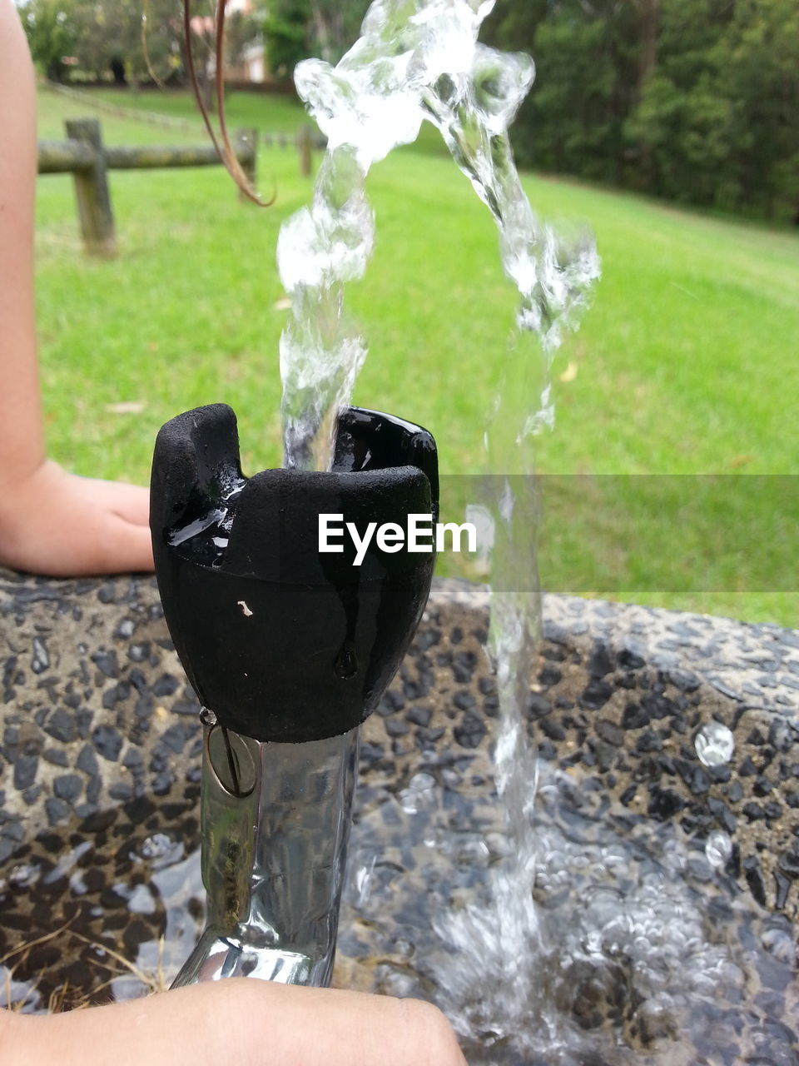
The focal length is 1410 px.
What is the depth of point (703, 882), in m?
0.35
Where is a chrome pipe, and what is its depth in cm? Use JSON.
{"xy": [273, 855], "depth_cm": 27.4}
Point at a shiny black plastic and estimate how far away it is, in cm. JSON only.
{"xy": [278, 577], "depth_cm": 23.9}
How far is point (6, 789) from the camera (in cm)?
35.6
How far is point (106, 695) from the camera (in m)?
0.37
